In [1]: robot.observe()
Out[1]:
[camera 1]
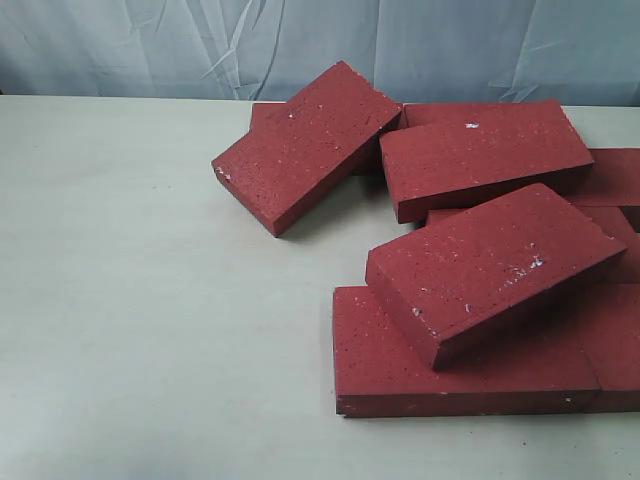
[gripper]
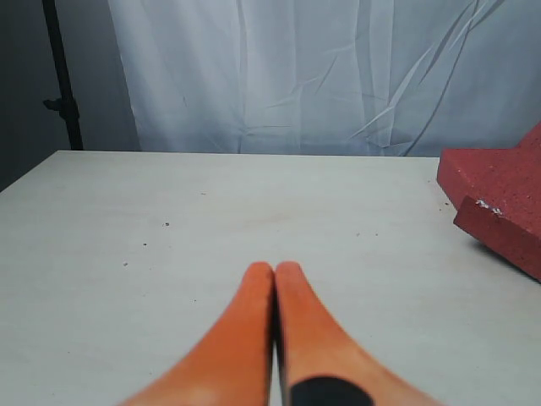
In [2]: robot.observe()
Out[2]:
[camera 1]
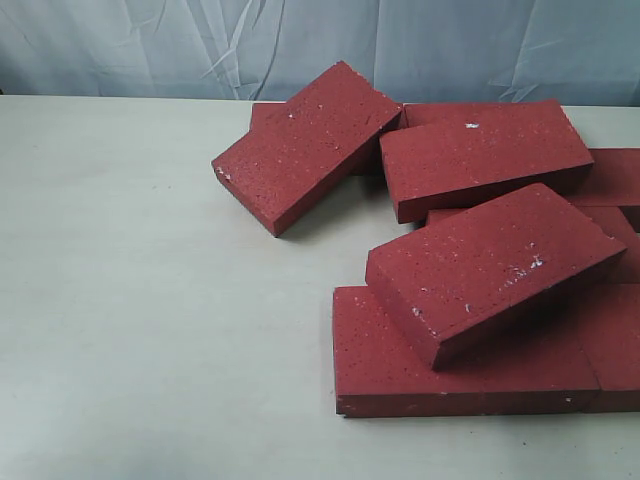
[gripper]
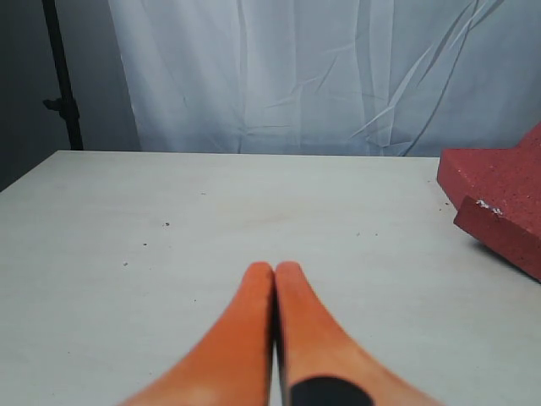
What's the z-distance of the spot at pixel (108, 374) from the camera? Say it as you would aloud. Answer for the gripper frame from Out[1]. thirteen inches
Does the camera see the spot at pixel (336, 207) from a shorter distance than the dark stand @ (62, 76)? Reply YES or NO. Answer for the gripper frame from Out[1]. YES
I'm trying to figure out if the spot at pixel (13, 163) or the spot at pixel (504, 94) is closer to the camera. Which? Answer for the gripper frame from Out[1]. the spot at pixel (504, 94)
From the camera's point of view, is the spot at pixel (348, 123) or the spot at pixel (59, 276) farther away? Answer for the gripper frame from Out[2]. the spot at pixel (348, 123)
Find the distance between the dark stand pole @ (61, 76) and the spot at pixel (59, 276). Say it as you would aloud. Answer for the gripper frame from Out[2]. seventeen inches
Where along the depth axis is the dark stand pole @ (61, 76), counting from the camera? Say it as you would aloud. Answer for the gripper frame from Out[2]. twenty-eight inches
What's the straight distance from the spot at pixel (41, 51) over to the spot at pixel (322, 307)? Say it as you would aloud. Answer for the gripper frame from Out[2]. thirty-one inches
